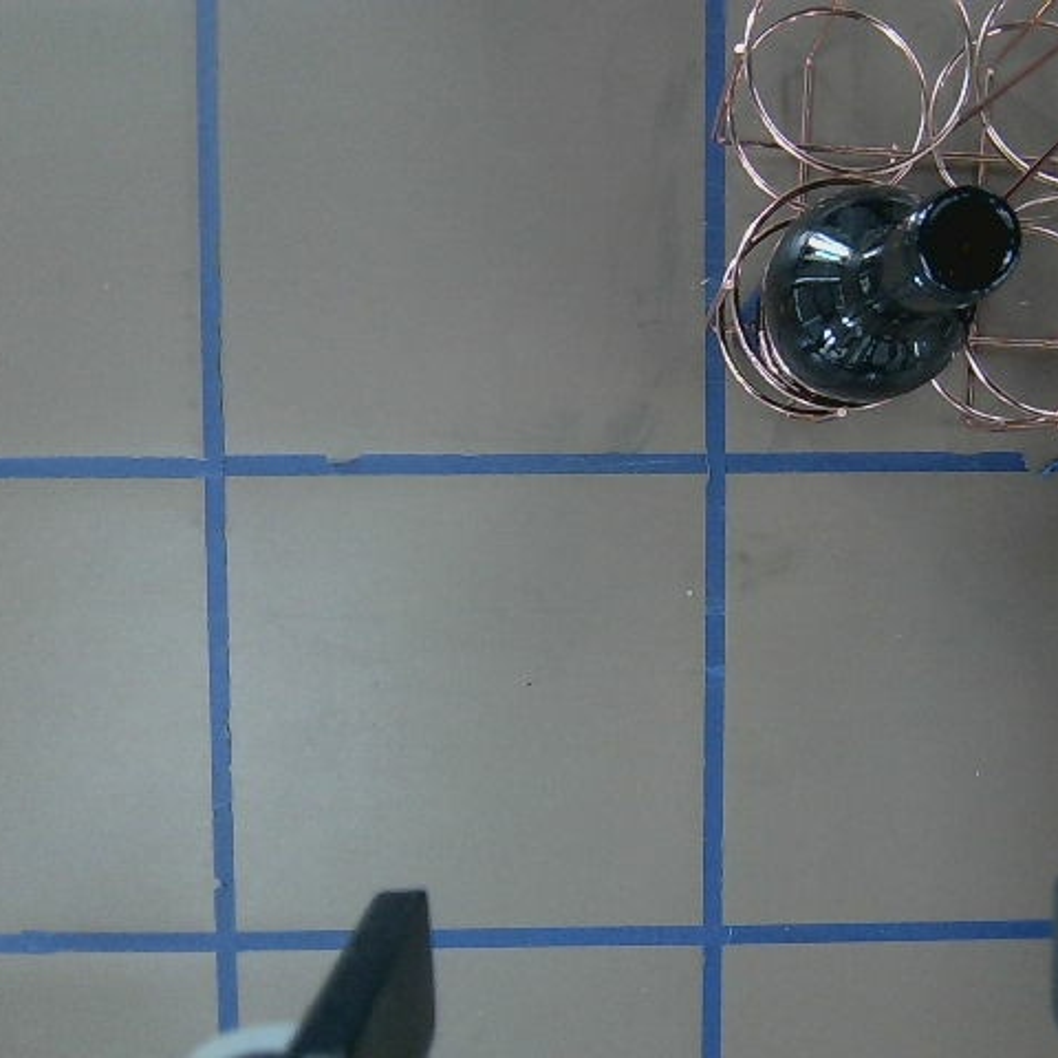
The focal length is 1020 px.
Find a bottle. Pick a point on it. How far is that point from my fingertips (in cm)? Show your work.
Where the fingertips would meet: pixel (736, 905), depth: about 16.0 cm
Bottle: pixel (878, 276), depth: about 29.1 cm
Ahead = object depth - fingertip depth = 29.1 - 16.0 = 13.1 cm
Right of the fingertips: about 4.9 cm
Down from the fingertips: about -13.0 cm
Distance = sqrt(ahead^2 + right^2 + down^2) = sqrt(13.1^2 + 4.9^2 + (-13.0)^2) = 19.1 cm
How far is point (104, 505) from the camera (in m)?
0.496
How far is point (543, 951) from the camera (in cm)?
51.8
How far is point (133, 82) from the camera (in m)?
0.483
